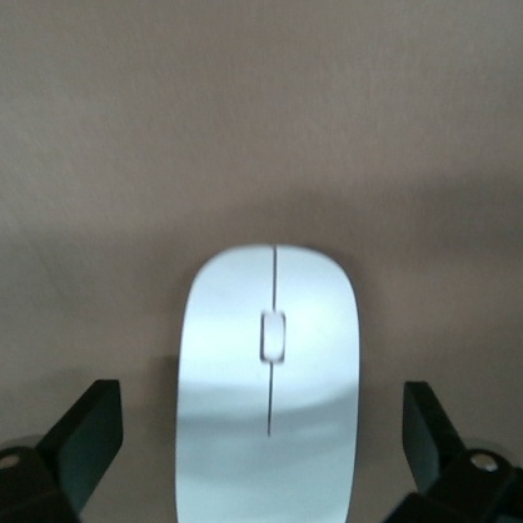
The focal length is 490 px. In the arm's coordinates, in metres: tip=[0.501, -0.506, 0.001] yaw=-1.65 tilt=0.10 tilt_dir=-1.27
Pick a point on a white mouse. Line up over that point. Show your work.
White mouse: at (267, 387)
Going straight down, the gripper lands at: (262, 411)
Error right in the image: about 0.001 m
Error up in the image: about 0.014 m
Image right, in the arm's axes = (cos(yaw), sin(yaw)) = (cos(-1.65), sin(-1.65)) = (-0.079, -0.997)
Image up, in the arm's axes = (-sin(yaw), cos(yaw)) = (0.997, -0.079)
Move = error right * image right + error up * image up = 0.001 * (-0.079, -0.997) + 0.014 * (0.997, -0.079) = (0.014, -0.002) m
Goal = tip + move = (0.501, -0.506) + (0.014, -0.002) = (0.515, -0.508) m
Distance to move = sqrt(0.014^2 + (-0.002)^2) = 0.014 m
Lined up before the move (within 0.02 m)? 0.014 < 0.02, so yes
